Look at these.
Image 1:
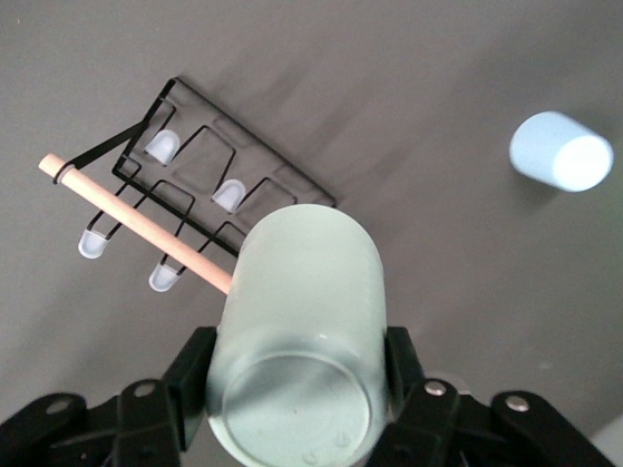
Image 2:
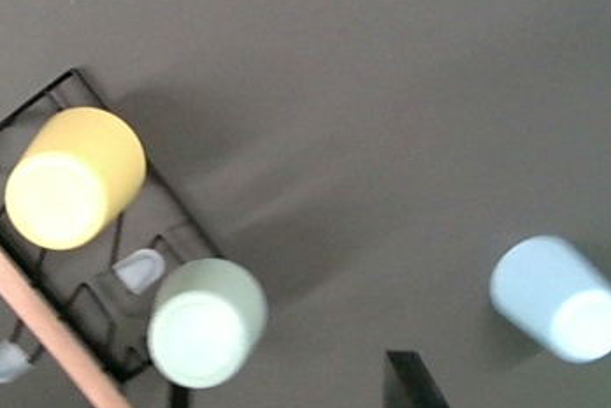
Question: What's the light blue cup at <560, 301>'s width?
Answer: about 0.072 meters

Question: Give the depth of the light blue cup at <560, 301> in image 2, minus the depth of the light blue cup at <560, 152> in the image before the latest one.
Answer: 0.077 meters

